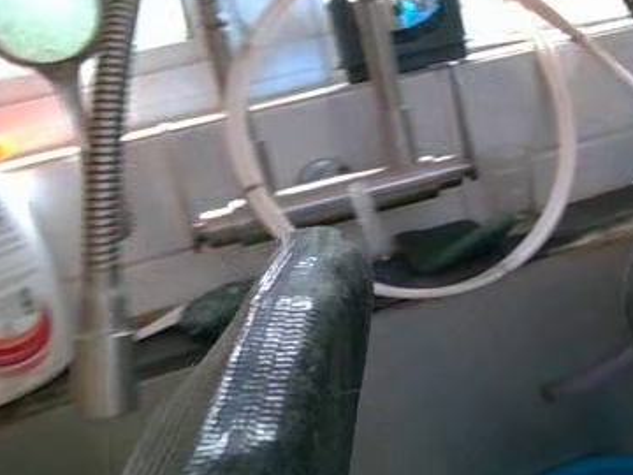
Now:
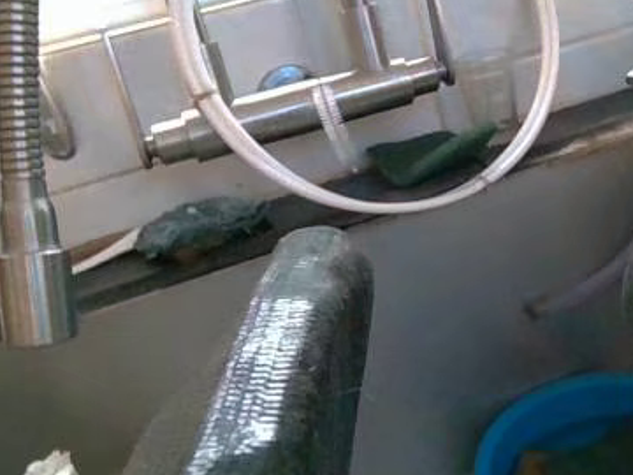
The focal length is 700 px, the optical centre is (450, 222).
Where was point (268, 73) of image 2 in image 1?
[307, 164]
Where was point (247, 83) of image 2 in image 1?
[288, 173]
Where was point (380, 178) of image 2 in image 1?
[407, 265]
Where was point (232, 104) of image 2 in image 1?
[276, 195]
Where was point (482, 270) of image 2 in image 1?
[501, 352]
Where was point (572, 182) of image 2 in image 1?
[586, 271]
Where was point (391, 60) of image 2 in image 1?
[420, 157]
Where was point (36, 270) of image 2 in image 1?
[107, 350]
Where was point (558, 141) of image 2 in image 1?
[574, 232]
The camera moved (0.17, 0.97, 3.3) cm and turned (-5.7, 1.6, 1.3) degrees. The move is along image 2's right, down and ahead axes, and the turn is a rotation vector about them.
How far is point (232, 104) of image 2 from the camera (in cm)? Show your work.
Same point in image 1: (276, 195)
Lens distortion: small
With the camera's turn undone = (276, 195) rotated by (5.7, -1.6, -1.3) degrees = (252, 129)
Shift in y = 129 - 104 = 25 px
Pixels from centre = 129 - 222 = -93 px
Depth = (focal length * move down - pixels from centre * move ahead) / shift = (700 * 0.97 - (-93) * 3.3) / 25 = (679 - (-306.9)) / 25 = 985.9 / 25 = 39.4 cm
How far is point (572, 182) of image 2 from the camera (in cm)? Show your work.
Same point in image 1: (586, 271)
Lens distortion: small
With the camera's turn undone = (586, 271) rotated by (5.7, -1.6, -1.3) degrees = (566, 198)
Shift in y = 198 - 182 = 16 px
Pixels from centre = 198 - 222 = -24 px
Depth = (focal length * move down - pixels from centre * move ahead) / shift = (700 * 0.97 - (-24) * 3.3) / 16 = (679 - (-79.2)) / 16 = 758.2 / 16 = 47.4 cm
